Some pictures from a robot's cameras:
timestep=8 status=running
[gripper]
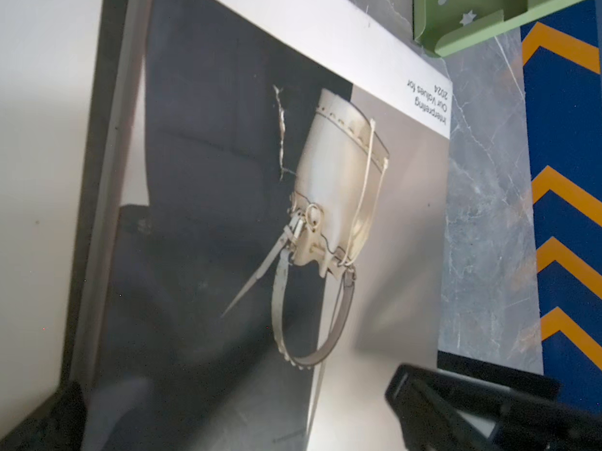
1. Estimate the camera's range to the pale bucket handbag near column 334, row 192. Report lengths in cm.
13.4 cm
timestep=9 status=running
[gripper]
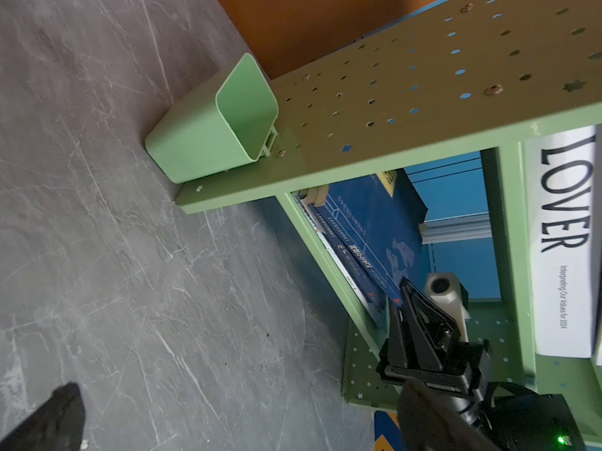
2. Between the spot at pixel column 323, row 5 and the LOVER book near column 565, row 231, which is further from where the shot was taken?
the spot at pixel column 323, row 5
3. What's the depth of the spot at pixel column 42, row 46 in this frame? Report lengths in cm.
21.4 cm
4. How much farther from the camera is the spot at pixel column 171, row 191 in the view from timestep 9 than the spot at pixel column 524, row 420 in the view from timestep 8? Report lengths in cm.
19.9 cm
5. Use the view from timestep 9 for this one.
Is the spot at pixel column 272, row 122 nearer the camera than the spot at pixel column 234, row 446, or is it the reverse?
the spot at pixel column 272, row 122
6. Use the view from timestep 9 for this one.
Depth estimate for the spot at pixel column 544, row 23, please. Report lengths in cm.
24.7 cm
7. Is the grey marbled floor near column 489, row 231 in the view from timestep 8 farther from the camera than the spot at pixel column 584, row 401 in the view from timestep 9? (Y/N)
N
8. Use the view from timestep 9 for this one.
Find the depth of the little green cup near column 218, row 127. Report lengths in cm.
24.0 cm
